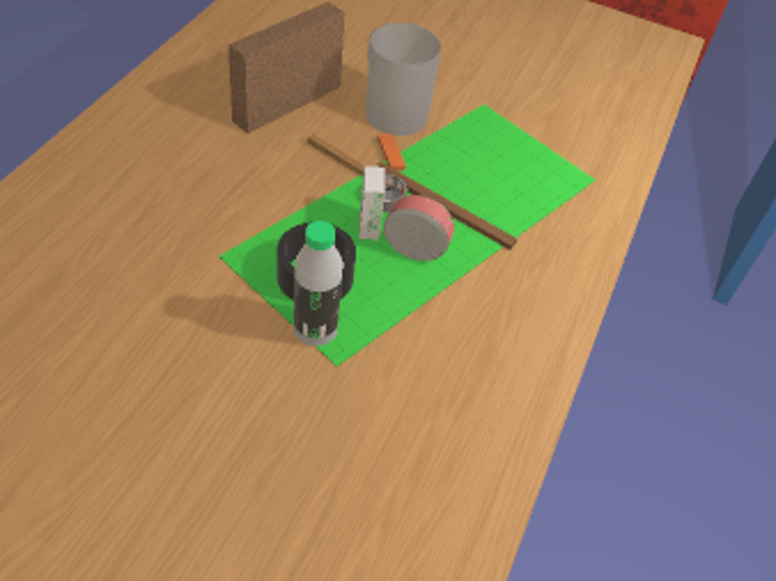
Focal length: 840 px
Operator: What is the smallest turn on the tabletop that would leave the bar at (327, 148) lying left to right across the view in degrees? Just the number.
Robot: 37
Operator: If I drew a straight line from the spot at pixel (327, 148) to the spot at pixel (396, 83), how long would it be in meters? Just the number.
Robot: 0.130
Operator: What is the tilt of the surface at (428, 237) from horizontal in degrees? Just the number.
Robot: 89
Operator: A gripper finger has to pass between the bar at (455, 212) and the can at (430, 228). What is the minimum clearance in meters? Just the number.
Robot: 0.061
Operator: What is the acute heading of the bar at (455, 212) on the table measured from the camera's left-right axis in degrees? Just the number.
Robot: 36
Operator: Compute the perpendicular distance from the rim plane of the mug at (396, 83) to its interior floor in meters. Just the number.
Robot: 0.118
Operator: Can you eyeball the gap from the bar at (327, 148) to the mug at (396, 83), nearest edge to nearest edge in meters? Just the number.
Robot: 0.085
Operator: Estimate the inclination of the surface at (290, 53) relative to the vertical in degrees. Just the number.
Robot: 0
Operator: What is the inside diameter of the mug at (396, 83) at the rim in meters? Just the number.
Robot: 0.096
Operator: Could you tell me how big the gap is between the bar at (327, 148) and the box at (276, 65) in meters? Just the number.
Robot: 0.067
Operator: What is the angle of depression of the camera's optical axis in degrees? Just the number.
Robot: 49
